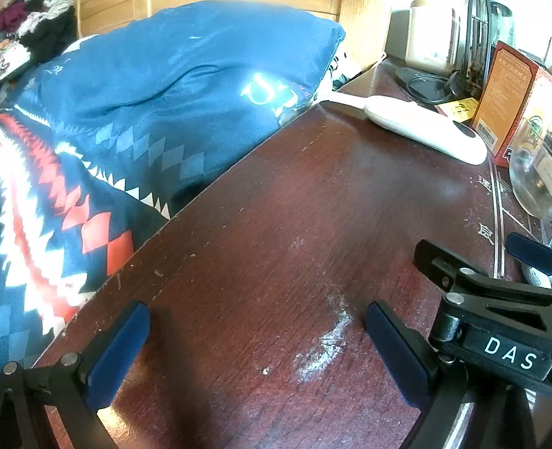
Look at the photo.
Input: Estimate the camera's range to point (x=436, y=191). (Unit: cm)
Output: 17.2cm from the camera.
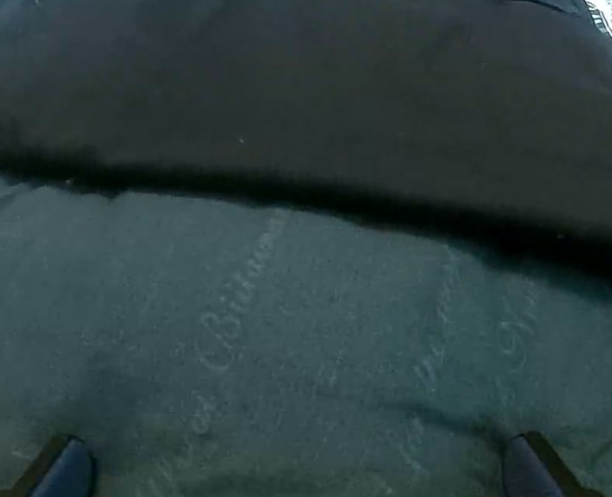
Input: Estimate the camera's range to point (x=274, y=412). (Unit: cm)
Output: 9.9cm from the camera.
